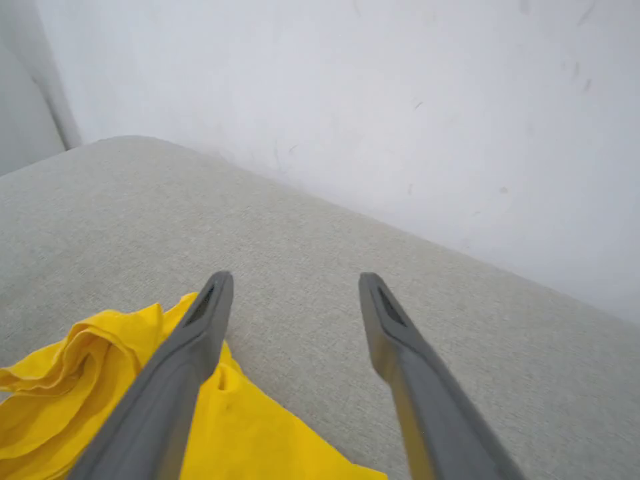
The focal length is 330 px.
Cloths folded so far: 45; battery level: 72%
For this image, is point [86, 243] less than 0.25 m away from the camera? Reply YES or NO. NO
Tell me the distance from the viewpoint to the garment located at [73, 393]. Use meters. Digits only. 0.178
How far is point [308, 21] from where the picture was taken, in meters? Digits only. 0.488
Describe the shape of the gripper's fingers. long and tapered towards the tips
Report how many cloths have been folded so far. 45 cloths
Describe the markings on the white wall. small scattered scuffs and chips
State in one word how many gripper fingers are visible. Two
